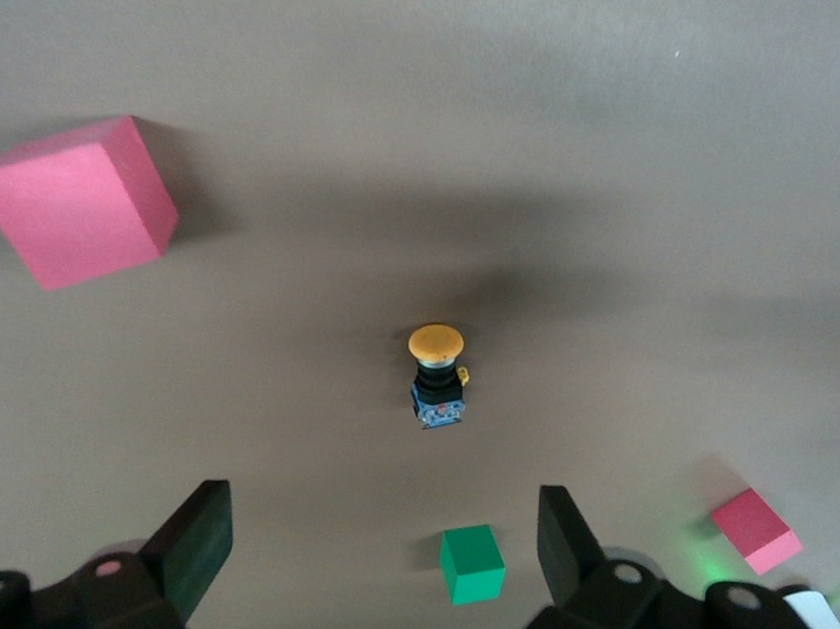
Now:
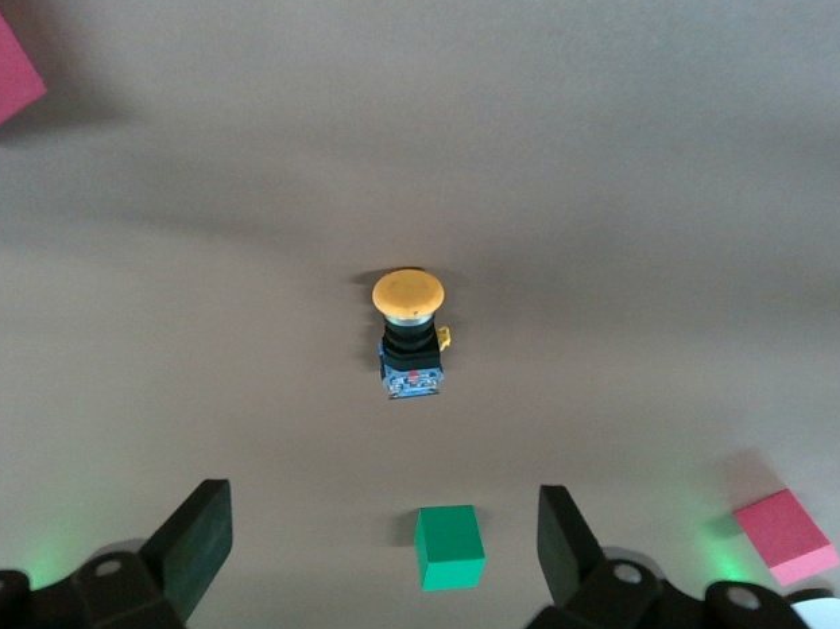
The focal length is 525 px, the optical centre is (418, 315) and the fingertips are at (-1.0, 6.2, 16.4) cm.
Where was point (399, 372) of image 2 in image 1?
[430, 406]
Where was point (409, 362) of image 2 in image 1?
[438, 397]
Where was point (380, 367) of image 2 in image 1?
[413, 402]
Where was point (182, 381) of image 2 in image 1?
[249, 427]
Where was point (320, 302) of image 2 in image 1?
[366, 354]
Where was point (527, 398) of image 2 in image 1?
[531, 421]
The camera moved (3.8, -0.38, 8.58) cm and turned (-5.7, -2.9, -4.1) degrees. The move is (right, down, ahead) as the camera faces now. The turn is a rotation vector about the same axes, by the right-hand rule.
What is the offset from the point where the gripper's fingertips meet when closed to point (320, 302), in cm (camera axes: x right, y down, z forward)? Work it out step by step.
Same point in image 1: (366, 354)
Lens distortion: small
With the camera's turn undone = (366, 354) rotated by (5.7, 2.9, 4.1) degrees = (392, 299)
Disparity in x = 392 - 320 = 72 px
Pixels from centre = 392 - 418 = -26 px
Depth = (focal length * move right - pixels from centre * move ahead) / disparity = (525 * 3.8 - (-26) * 8.58) / 72 = (1995 - (-223.08)) / 72 = 2218.08 / 72 = 30.8 cm
Right of the camera = (x - centre x) * depth / focal length = (320 - 418) * 30.8 / 525 = -5.7 cm
Down from the camera = (y - centre y) * depth / focal length = (302 - 315) * 30.8 / 525 = -0.8 cm
Offset = (right, down, depth) - fingertips = (-5.7, -0.8, 30.8) - (-1.0, 6.2, 16.4) = (-4.7, -7.0, 14.4) cm
Between the fingers? no
